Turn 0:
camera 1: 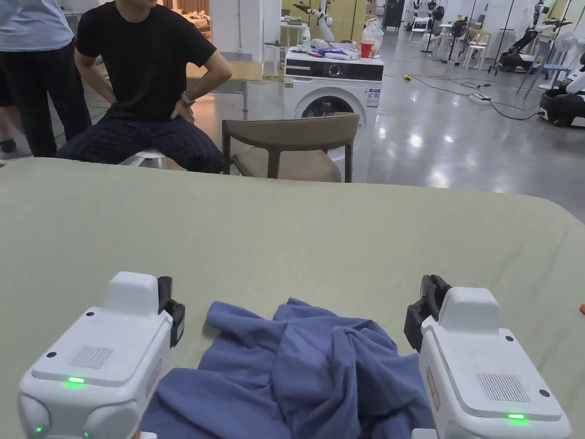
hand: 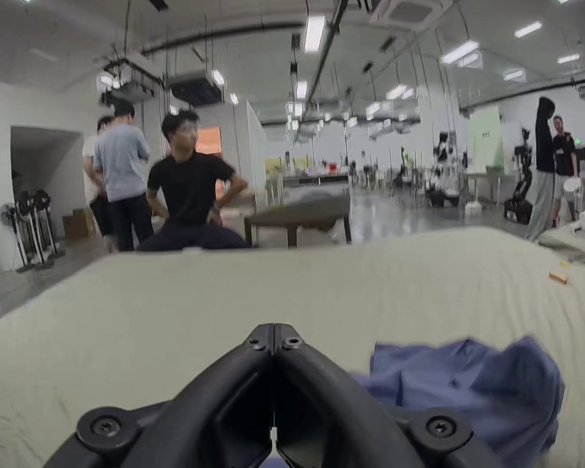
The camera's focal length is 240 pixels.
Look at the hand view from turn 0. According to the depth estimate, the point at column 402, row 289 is 0.60 m from the camera.
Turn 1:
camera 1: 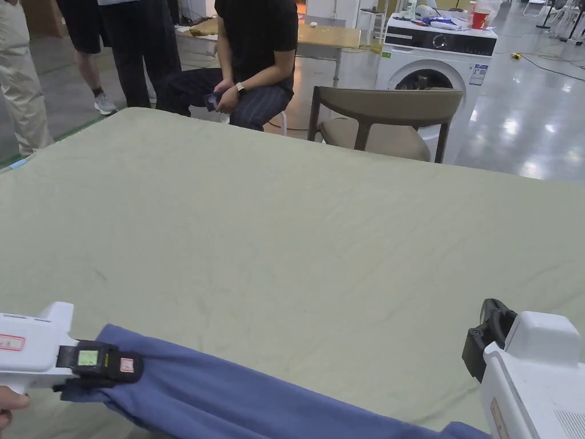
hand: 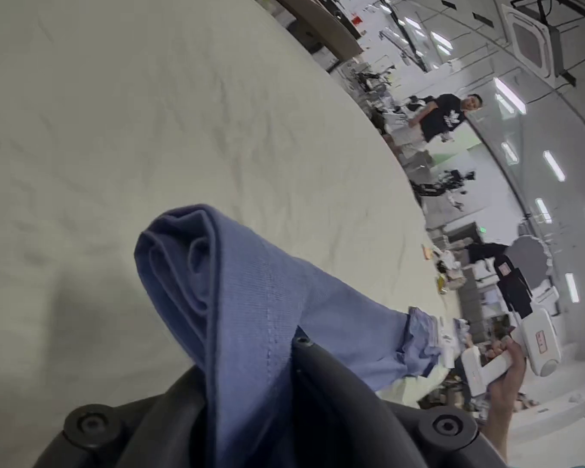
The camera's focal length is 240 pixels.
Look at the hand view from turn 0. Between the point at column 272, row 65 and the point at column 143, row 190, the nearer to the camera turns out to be the point at column 143, row 190.
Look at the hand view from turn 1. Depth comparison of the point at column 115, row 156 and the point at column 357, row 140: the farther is the point at column 357, row 140.
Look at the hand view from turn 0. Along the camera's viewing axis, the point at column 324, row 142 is 7.71 m out.
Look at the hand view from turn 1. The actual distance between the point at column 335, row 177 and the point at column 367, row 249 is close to 0.15 m.
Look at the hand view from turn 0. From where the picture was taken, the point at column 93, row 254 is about 2.84 m away.
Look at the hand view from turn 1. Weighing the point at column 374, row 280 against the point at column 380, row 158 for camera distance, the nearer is the point at column 374, row 280.
